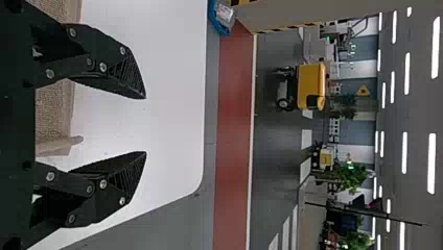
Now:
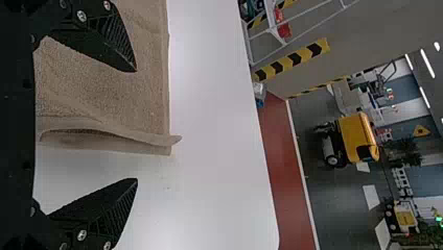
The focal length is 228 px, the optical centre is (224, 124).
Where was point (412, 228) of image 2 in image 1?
[328, 167]
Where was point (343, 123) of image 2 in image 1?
[302, 70]
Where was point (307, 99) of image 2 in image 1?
[276, 38]
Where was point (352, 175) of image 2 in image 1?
[296, 119]
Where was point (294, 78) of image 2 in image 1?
[267, 12]
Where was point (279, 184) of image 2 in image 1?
[228, 118]
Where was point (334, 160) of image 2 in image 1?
[285, 104]
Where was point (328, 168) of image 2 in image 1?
[277, 109]
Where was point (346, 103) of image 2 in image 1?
[311, 51]
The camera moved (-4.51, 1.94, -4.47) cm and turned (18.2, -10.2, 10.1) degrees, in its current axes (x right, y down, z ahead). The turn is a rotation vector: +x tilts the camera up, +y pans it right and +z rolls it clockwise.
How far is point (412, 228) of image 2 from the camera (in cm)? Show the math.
Match in image 1: (328, 167)
Lens distortion: small
With the camera's turn undone = (328, 167) rotated by (-18.2, 10.2, -10.1) degrees = (413, 231)
Shift in y = 231 - 228 = 3 px, too small to triangulate
Estimated depth ≈ 643.5 cm
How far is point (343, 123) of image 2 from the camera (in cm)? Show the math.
Match in image 1: (302, 70)
Lens distortion: small
With the camera's turn undone = (302, 70) rotated by (-18.2, 10.2, -10.1) degrees = (342, 125)
Shift in y = 125 - 123 = 2 px, too small to triangulate
Estimated depth ≈ 364.7 cm
